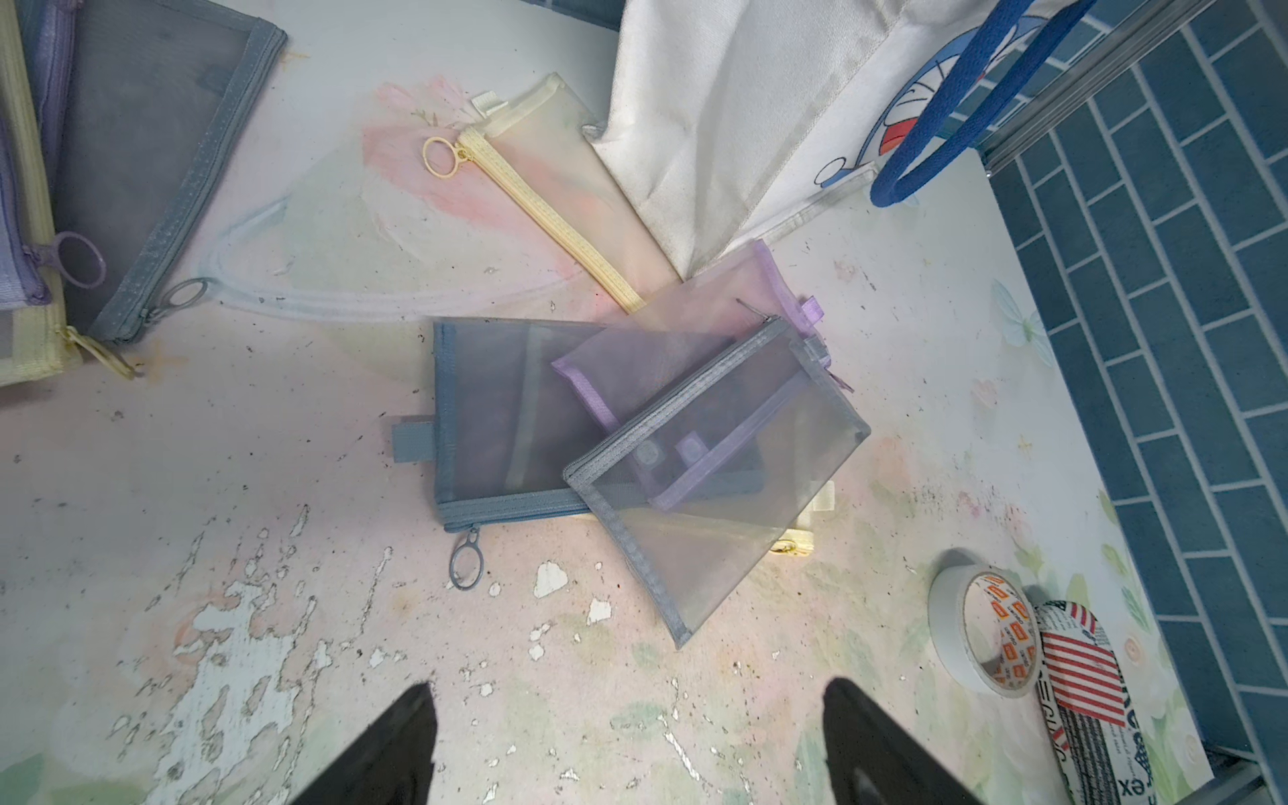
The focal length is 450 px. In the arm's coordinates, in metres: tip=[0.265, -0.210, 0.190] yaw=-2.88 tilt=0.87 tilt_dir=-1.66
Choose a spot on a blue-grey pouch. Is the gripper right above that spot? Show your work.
Blue-grey pouch: pixel (502, 417)
Spot straight below the gripper: (508, 630)
Gap right in the image ≈ -0.013 m
Gap up in the image ≈ 0.116 m
Image right, in the arm's axes = (cos(yaw), sin(yaw)) = (cos(-2.88), sin(-2.88)) = (-0.966, -0.259)
Image up, in the arm's axes = (-sin(yaw), cos(yaw)) = (0.259, -0.966)
Move = gap right · image right + gap up · image up = -0.013 · (-0.966, -0.259) + 0.116 · (0.259, -0.966) = (0.043, -0.109) m
New position = tip + move = (0.265, -0.210) + (0.043, -0.109) = (0.308, -0.319) m
Length of the move = √(0.043² + (-0.109)²) = 0.117 m
Lined up (within 0.02 m)? 0.117 ≥ 0.02, so no
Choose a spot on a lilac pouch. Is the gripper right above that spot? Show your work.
Lilac pouch: pixel (662, 348)
Spot straight below the gripper: (508, 630)
Gap right in the image ≈ 0.094 m
Gap up in the image ≈ 0.178 m
Image right, in the arm's axes = (cos(yaw), sin(yaw)) = (cos(-2.88), sin(-2.88)) = (-0.966, -0.259)
Image up, in the arm's axes = (-sin(yaw), cos(yaw)) = (0.259, -0.966)
Move = gap right · image right + gap up · image up = 0.094 · (-0.966, -0.259) + 0.178 · (0.259, -0.966) = (-0.045, -0.196) m
New position = tip + move = (0.265, -0.210) + (-0.045, -0.196) = (0.220, -0.406) m
Length of the move = √((-0.045)² + (-0.196)²) = 0.201 m
Lined up (within 0.02 m)? 0.201 ≥ 0.02, so no
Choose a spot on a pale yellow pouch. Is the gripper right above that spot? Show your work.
Pale yellow pouch: pixel (558, 189)
Spot straight below the gripper: (508, 630)
Gap right in the image ≈ 0.012 m
Gap up in the image ≈ 0.297 m
Image right, in the arm's axes = (cos(yaw), sin(yaw)) = (cos(-2.88), sin(-2.88)) = (-0.966, -0.259)
Image up, in the arm's axes = (-sin(yaw), cos(yaw)) = (0.259, -0.966)
Move = gap right · image right + gap up · image up = 0.012 · (-0.966, -0.259) + 0.297 · (0.259, -0.966) = (0.065, -0.290) m
New position = tip + move = (0.265, -0.210) + (0.065, -0.290) = (0.330, -0.500) m
Length of the move = √(0.065² + (-0.290)²) = 0.297 m
Lined up (within 0.02 m)? 0.297 ≥ 0.02, so no
